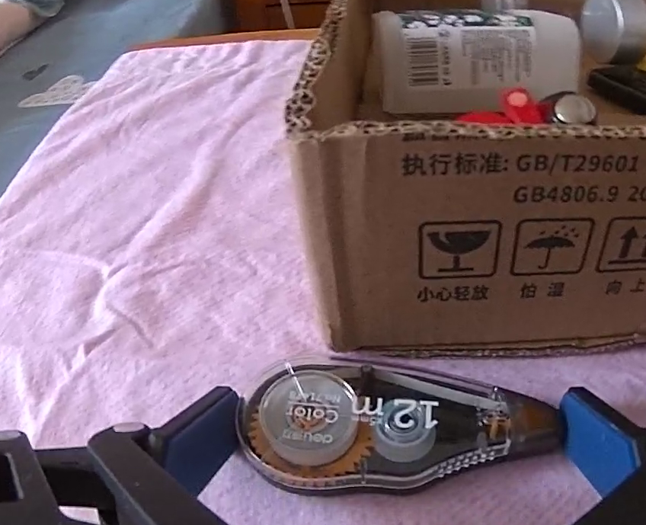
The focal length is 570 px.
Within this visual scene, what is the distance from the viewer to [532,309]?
0.150 m

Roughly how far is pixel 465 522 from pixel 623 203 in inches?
3.49

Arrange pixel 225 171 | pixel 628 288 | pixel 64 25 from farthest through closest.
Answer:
1. pixel 64 25
2. pixel 225 171
3. pixel 628 288

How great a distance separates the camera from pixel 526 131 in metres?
0.116

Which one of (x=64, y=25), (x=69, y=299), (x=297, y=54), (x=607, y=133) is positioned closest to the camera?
(x=607, y=133)

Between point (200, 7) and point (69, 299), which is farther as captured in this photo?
point (200, 7)

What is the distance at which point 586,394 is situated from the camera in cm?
12.9

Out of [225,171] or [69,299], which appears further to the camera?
[225,171]

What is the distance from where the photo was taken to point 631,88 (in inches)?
9.50

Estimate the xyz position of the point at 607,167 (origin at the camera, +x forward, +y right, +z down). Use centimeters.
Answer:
(11.7, 6.4, -2.2)

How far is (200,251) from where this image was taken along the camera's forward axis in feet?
0.704

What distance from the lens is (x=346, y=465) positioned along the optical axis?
133 millimetres

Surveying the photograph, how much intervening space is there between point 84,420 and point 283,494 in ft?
0.229

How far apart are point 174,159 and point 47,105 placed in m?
0.376

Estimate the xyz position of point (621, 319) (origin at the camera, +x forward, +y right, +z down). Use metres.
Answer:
(0.151, 0.088, 0.017)

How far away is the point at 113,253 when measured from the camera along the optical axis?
0.218 m

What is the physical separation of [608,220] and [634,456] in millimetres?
60

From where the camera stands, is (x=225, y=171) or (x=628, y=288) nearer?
(x=628, y=288)

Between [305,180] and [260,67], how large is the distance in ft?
0.778

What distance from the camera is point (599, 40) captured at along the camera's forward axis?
247 mm

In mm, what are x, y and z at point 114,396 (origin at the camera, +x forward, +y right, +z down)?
(169, -67, 42)

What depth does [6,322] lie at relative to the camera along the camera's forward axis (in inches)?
7.73
